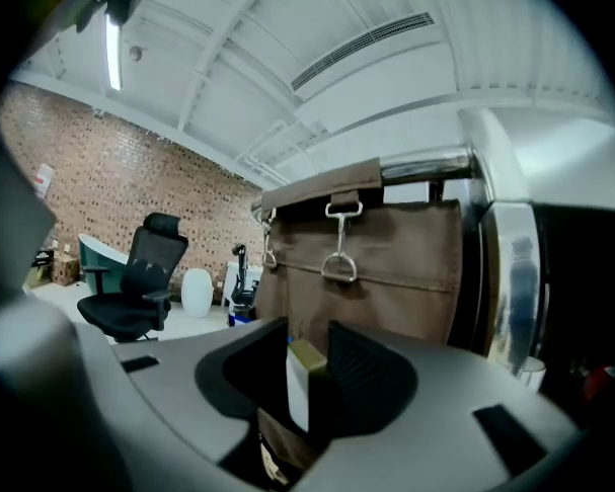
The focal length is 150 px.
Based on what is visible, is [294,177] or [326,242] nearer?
[326,242]

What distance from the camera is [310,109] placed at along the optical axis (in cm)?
129.4

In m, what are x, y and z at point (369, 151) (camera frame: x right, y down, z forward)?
(0.926, -1.420, 1.977)

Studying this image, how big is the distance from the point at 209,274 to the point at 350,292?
2.851 meters

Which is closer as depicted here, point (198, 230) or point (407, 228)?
point (407, 228)

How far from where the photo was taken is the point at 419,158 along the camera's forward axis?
8.7 centimetres

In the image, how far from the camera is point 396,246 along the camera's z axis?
0.350ft

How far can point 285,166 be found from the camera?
269.1 centimetres

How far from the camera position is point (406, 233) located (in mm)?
104

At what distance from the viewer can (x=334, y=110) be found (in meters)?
1.255

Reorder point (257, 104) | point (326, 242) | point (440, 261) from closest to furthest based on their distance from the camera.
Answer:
point (440, 261) → point (326, 242) → point (257, 104)

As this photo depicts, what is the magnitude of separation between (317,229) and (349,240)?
0.039 metres

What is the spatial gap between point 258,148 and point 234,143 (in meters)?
0.552

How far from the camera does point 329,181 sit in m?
0.128

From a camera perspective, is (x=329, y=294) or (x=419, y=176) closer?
(x=419, y=176)

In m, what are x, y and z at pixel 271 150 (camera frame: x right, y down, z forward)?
(-0.643, -1.673, 2.377)

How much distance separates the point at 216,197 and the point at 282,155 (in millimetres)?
1393

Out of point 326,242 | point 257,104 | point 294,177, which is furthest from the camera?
point 294,177

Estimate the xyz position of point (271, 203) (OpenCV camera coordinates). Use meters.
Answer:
(-0.045, -0.051, 0.181)

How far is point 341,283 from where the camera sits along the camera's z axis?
128mm

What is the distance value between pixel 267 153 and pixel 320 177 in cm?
290.0

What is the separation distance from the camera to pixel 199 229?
222.9 cm

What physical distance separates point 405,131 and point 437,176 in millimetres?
2277
